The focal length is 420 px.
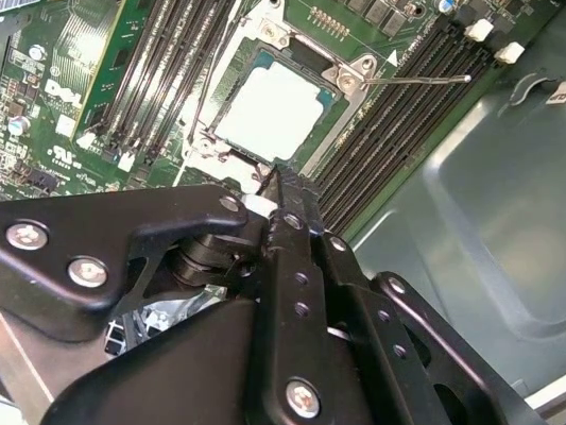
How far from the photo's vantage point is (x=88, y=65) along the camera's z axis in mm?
215

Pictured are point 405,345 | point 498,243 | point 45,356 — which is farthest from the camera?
point 498,243

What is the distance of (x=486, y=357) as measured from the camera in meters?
0.160

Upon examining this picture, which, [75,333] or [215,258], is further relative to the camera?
[215,258]

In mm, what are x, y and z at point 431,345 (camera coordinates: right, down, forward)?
(37, 33, 105)

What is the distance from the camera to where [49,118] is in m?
0.230

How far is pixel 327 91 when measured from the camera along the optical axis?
0.729 feet

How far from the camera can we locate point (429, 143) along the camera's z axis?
9.61 inches

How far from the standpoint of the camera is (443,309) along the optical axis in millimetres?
190

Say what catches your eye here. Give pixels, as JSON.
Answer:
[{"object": "locking lever", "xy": [431, 79]}]

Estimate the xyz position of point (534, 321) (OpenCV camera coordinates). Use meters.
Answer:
(0.088, 0.038, 0.151)

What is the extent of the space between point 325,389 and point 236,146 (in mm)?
185

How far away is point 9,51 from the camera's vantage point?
20.9 cm

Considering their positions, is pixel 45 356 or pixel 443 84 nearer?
pixel 45 356

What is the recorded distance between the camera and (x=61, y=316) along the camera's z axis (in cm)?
6.3

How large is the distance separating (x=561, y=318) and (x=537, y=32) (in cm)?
14.7

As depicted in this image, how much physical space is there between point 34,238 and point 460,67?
0.215m

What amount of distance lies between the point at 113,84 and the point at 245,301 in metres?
0.166
